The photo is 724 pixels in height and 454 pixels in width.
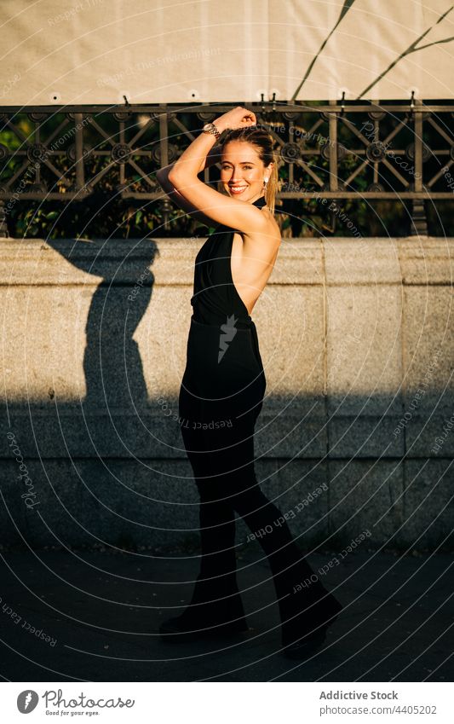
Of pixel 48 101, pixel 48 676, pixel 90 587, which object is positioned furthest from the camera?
pixel 48 101

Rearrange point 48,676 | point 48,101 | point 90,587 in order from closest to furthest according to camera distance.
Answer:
1. point 48,676
2. point 90,587
3. point 48,101

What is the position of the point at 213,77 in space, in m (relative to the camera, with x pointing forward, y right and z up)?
(6.43, -0.09, 1.90)

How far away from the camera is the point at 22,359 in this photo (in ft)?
20.5

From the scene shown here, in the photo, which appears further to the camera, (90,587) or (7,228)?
(7,228)

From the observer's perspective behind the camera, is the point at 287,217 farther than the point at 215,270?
Yes

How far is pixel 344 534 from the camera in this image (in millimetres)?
6184

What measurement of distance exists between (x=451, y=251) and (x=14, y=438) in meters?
3.08

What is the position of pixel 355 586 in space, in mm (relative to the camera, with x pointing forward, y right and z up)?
(5566, 746, -1299)

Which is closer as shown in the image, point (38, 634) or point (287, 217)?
point (38, 634)

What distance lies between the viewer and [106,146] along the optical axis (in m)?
8.45

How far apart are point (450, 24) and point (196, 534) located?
373 cm

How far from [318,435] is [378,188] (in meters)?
1.82

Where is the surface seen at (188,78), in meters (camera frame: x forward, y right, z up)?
(6.45, -0.26, 1.91)

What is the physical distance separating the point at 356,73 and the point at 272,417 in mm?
2366

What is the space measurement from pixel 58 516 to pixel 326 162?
320 cm

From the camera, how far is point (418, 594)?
5.41 meters

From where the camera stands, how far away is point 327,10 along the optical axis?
633cm

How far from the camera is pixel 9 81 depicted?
21.5ft

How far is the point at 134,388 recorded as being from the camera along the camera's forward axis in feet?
20.3

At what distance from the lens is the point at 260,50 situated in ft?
20.9

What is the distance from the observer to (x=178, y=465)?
6.16 meters

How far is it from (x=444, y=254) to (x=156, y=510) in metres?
2.49
